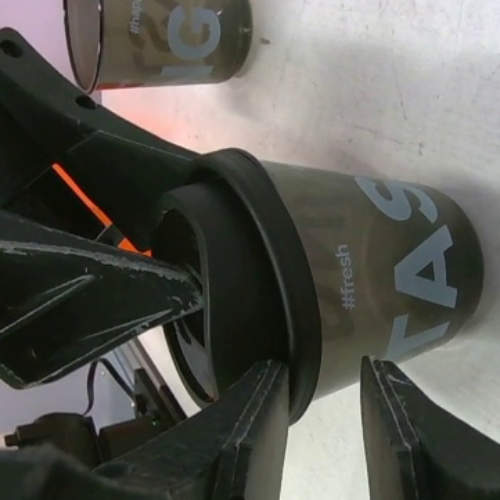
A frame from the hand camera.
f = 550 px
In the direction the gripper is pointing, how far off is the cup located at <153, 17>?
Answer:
8.0 inches
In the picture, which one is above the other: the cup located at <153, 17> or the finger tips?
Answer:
the cup located at <153, 17>
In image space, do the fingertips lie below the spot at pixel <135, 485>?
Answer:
no
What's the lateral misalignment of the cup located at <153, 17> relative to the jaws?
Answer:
3.4 inches left
